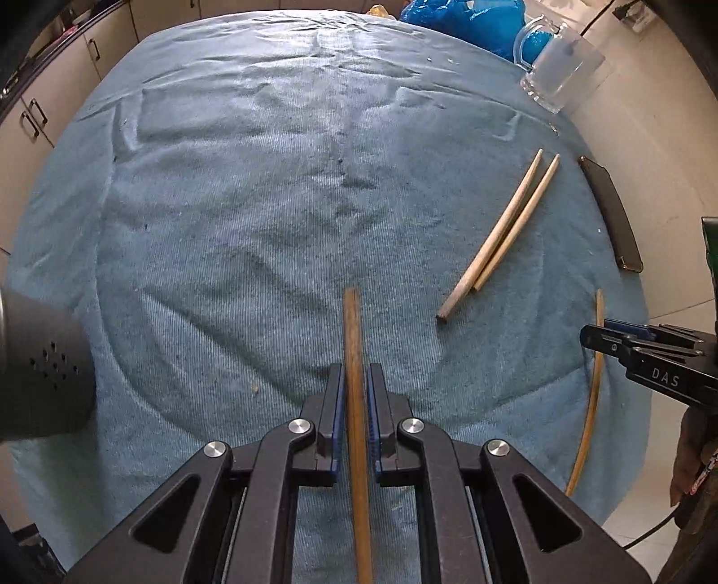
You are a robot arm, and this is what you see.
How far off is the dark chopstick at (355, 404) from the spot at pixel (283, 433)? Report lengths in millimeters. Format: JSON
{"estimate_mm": 46}
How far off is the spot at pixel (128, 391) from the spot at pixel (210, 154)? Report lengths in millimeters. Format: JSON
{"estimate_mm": 147}
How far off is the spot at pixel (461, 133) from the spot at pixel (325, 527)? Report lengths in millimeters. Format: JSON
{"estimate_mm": 287}
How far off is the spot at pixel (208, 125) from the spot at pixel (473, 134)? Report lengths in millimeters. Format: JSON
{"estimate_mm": 211}
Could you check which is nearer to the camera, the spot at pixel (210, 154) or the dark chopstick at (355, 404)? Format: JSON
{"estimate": "dark chopstick at (355, 404)"}
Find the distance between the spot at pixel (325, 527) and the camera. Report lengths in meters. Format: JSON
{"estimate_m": 0.104}
